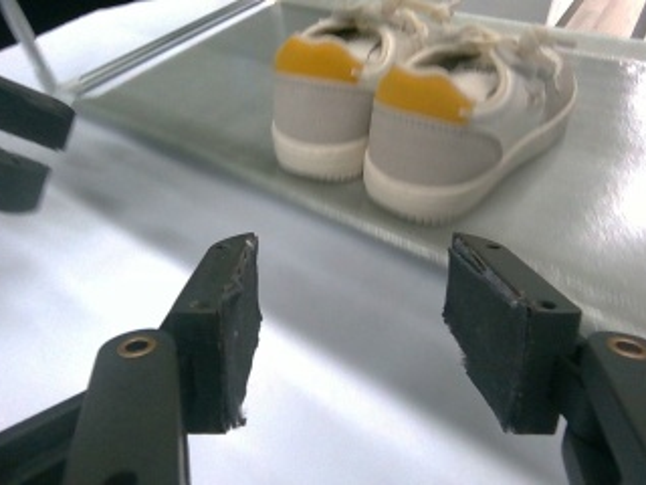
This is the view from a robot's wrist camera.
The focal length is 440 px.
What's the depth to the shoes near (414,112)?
7.3 inches from the camera.
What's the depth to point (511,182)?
9.1 inches from the camera.
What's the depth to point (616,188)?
8.7 inches from the camera.
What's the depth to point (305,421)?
6.1 inches from the camera.
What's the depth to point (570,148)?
9.7 inches from the camera.
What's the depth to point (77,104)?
12.6 inches from the camera.
